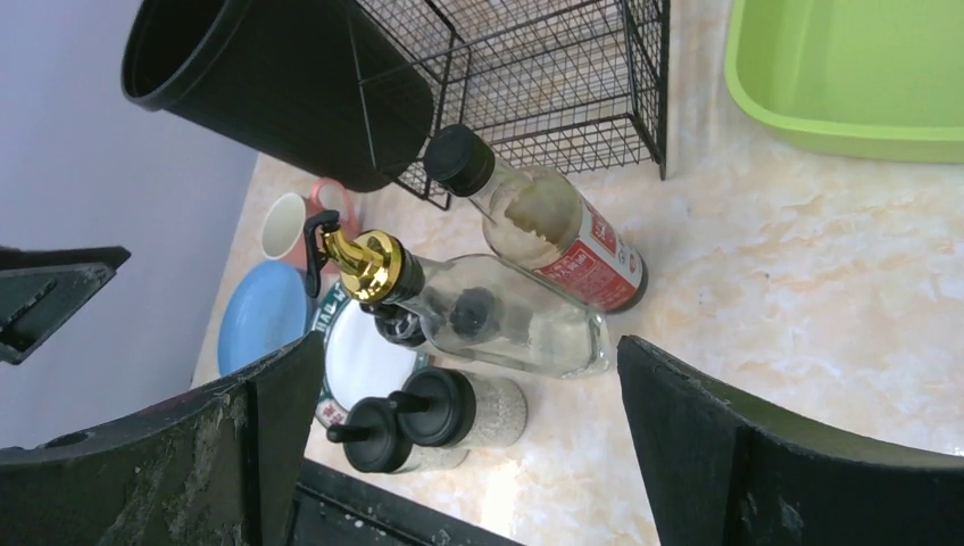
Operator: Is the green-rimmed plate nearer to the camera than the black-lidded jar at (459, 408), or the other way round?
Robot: the black-lidded jar
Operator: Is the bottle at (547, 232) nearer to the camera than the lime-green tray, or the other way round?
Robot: the bottle
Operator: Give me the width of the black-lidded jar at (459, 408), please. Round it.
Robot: 6 cm
